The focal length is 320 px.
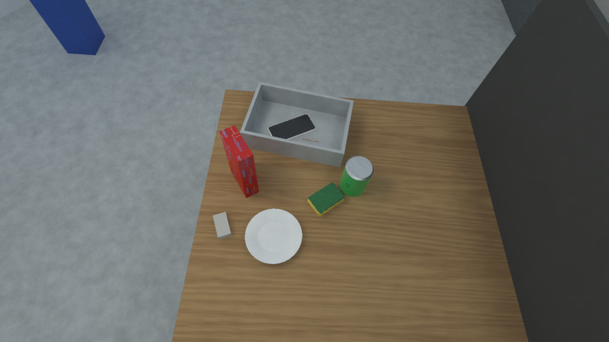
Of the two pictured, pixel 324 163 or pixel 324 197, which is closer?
pixel 324 197

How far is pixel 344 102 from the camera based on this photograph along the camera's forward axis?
1001mm

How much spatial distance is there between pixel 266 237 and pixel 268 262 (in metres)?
0.069

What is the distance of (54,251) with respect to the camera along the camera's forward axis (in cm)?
150.2

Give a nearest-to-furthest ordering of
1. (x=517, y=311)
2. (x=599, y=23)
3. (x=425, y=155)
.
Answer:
(x=599, y=23) → (x=517, y=311) → (x=425, y=155)

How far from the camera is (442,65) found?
2.255m

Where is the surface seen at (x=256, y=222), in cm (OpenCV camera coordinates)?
(-12.6, 13.5, 85.6)

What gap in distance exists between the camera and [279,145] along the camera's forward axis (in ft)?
3.058

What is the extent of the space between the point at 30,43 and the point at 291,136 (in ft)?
7.304

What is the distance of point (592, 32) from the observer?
0.647 metres

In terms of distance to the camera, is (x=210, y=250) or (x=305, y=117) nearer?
(x=210, y=250)

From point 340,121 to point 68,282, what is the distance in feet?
4.566

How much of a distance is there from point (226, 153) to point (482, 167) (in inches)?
30.06

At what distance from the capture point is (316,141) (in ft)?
3.285

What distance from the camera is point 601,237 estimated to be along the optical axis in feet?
1.973

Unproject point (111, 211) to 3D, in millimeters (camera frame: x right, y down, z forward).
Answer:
(-960, 201, 1611)

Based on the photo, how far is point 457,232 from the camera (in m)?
0.887

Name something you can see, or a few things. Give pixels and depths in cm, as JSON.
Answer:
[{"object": "can", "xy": [356, 176], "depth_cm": 82.9}, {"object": "box", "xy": [240, 160], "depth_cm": 73.0}, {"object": "phone", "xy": [292, 127], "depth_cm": 101.4}, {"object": "block", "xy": [221, 225], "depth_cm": 84.2}]
